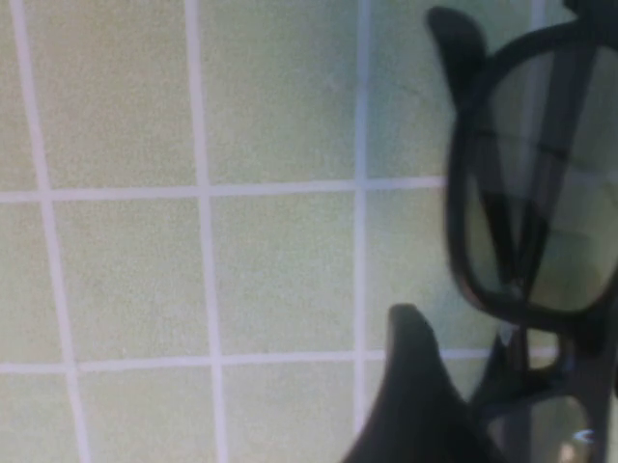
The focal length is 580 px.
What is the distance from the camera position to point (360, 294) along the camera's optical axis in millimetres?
171

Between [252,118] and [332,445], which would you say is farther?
[252,118]

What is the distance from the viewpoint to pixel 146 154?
6.15 inches

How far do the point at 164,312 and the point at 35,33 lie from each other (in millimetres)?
80

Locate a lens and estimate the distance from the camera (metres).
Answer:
(541, 207), 0.164 metres

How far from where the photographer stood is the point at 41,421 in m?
0.175

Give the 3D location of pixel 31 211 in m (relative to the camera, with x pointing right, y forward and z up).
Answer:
(-0.074, 0.159, 0.009)

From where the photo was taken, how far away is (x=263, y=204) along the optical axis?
162mm

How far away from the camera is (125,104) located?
6.01 inches

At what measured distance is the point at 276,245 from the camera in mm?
165

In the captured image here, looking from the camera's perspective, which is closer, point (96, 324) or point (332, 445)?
point (332, 445)

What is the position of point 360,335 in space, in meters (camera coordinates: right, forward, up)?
(0.016, 0.174, -0.027)

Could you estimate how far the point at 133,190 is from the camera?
159mm

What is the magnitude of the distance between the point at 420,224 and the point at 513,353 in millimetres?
49

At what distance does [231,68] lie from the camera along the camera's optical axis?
15.2cm

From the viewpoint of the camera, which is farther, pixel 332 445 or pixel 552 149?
pixel 552 149

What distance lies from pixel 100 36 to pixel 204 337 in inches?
3.37
